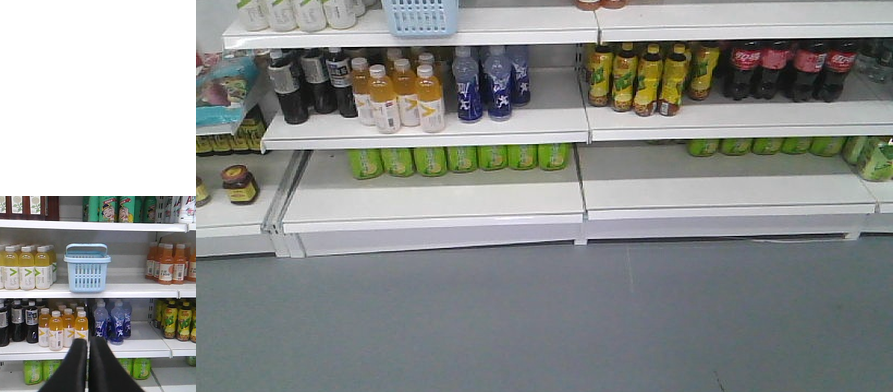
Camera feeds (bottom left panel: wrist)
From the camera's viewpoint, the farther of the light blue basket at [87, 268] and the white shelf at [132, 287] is the white shelf.
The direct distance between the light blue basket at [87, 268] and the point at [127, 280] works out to 36.4 centimetres.
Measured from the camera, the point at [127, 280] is 138.3 centimetres away.
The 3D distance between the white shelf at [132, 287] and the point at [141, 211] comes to 43.2 centimetres.
